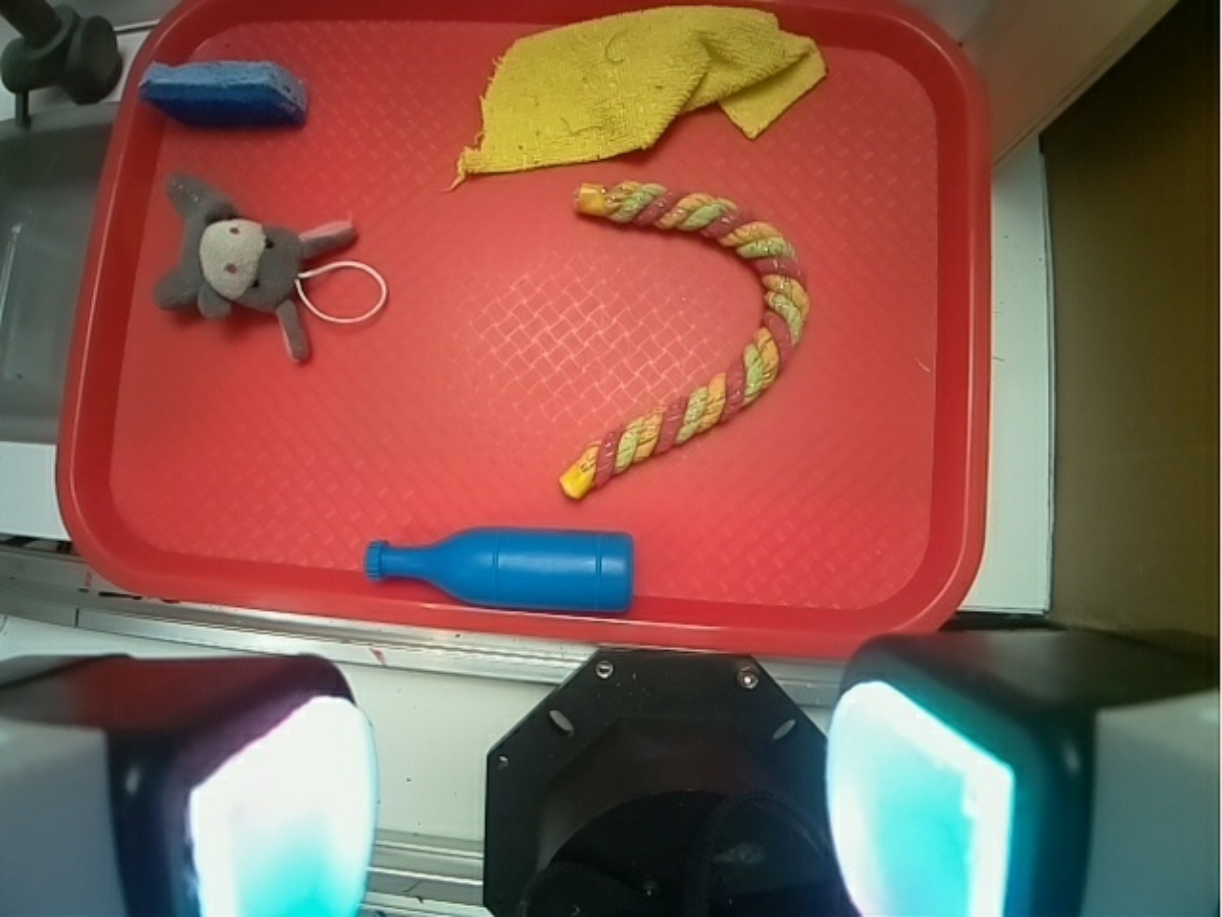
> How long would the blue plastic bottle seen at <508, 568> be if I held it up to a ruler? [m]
roughly 0.112 meters
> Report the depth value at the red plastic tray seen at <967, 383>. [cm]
roughly 26.2 centimeters
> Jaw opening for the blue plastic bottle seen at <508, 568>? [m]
roughly 0.031 meters
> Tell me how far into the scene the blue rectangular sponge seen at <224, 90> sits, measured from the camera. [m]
roughly 0.279 meters
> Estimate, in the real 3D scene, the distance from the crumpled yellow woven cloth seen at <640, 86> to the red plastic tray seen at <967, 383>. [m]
roughly 0.191 meters
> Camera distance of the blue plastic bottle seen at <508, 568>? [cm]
roughly 25.3 centimeters
